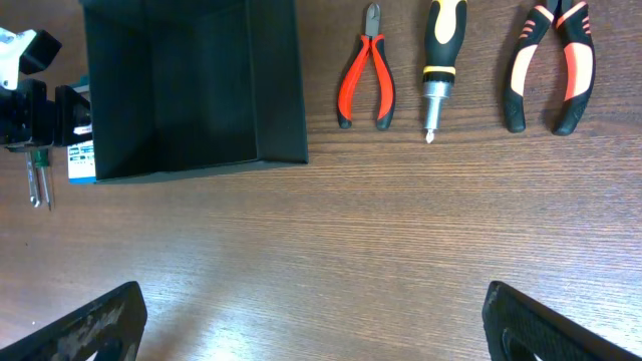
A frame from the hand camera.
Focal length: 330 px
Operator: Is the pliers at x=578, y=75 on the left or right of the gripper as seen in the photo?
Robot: Right.
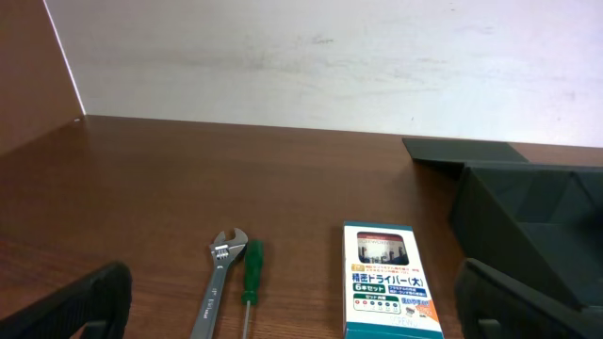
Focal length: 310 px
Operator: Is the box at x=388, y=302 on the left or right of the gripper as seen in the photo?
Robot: Right.
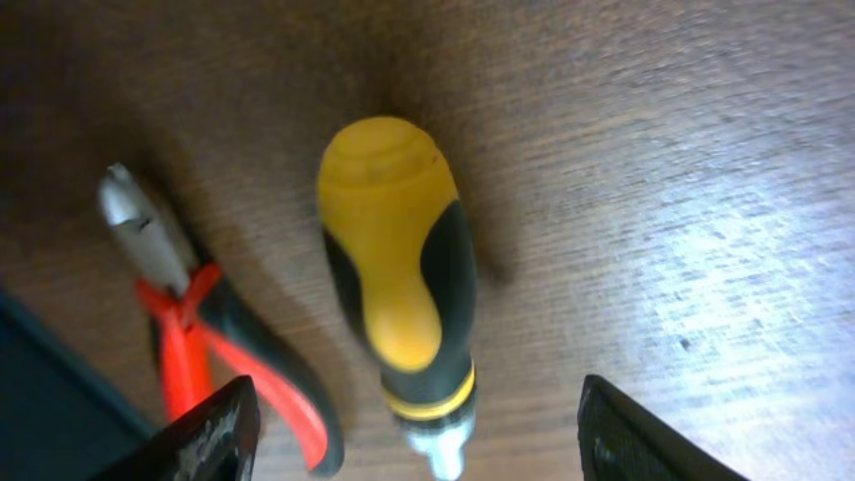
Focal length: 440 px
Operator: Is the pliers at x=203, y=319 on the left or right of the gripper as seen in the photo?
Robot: Left.
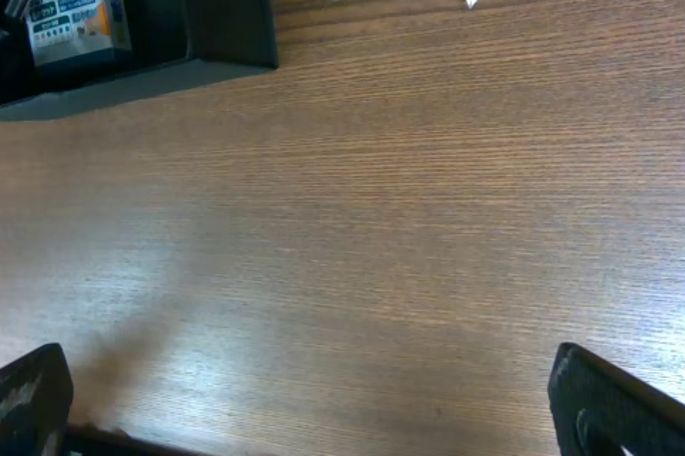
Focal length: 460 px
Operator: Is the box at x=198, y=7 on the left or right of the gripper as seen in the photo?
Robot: Left.
